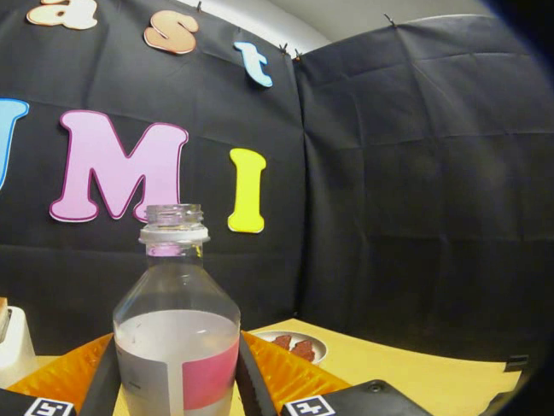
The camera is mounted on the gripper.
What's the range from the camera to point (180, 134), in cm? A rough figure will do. approximately 72 centimeters
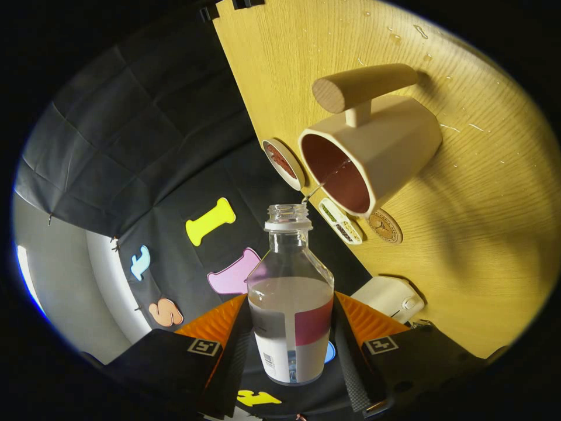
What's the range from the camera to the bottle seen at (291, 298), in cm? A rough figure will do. approximately 10 centimeters
